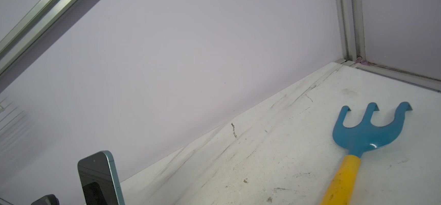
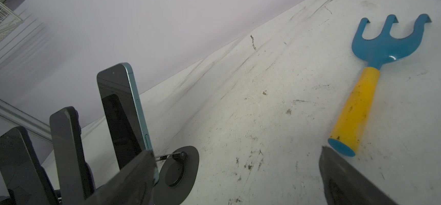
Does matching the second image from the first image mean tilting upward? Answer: no
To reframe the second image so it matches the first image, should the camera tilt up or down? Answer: up
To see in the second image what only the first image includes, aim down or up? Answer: up
